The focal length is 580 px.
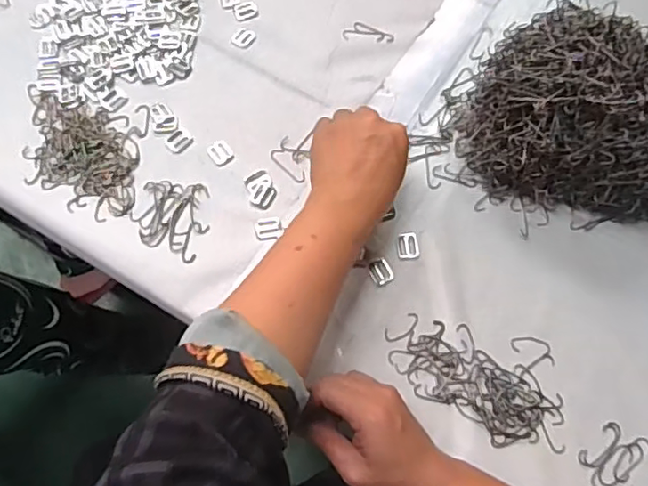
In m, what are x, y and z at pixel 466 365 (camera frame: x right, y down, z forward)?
(0.116, 0.100, 0.477)

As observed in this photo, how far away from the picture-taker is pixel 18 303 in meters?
0.66

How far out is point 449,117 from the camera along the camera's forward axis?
55.4 centimetres

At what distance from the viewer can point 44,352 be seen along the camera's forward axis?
0.69m

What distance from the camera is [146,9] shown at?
58.0 cm

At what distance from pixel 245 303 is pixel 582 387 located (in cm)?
29.1

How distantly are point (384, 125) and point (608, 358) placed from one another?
269mm

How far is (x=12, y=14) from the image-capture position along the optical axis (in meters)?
0.58

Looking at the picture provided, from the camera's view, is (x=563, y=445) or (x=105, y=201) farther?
(x=105, y=201)

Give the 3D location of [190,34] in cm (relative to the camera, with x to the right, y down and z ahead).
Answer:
(-13.1, -20.6, 57.4)

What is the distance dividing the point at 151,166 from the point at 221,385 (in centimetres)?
27.6

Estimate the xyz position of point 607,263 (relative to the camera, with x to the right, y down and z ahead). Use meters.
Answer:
(0.247, 0.017, 0.512)

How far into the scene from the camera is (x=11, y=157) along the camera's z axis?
0.53 m

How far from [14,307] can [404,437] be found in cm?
48.8

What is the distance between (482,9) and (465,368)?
36.8 centimetres

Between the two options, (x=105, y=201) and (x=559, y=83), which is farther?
(x=105, y=201)

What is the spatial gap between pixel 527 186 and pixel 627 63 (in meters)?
0.12

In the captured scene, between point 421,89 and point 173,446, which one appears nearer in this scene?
point 173,446

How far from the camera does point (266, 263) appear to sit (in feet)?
1.28

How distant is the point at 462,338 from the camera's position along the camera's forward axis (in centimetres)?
48.4

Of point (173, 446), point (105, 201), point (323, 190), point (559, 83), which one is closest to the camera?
point (173, 446)

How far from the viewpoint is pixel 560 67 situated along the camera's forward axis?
47.2cm

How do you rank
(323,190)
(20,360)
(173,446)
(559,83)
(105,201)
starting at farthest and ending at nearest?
1. (20,360)
2. (105,201)
3. (559,83)
4. (323,190)
5. (173,446)
